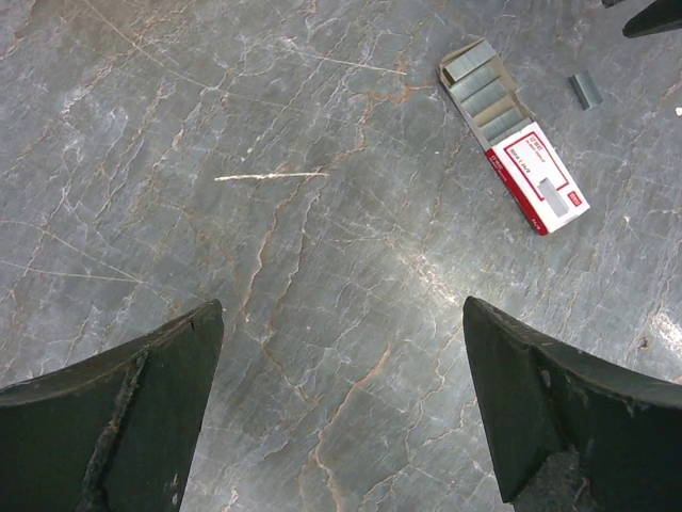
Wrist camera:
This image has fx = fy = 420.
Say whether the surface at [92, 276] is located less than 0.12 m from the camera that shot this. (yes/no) no
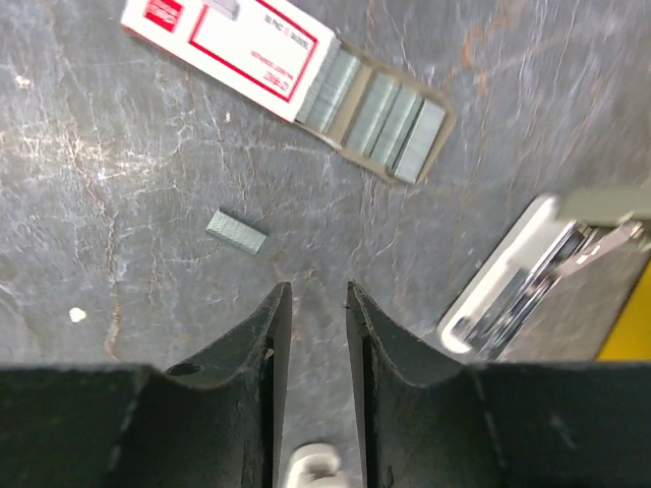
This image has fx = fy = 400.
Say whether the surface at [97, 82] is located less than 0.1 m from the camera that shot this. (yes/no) no
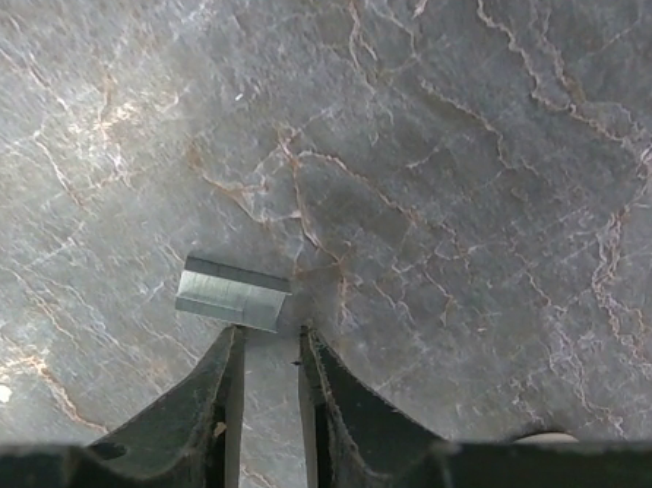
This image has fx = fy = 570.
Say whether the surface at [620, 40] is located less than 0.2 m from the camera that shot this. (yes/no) yes
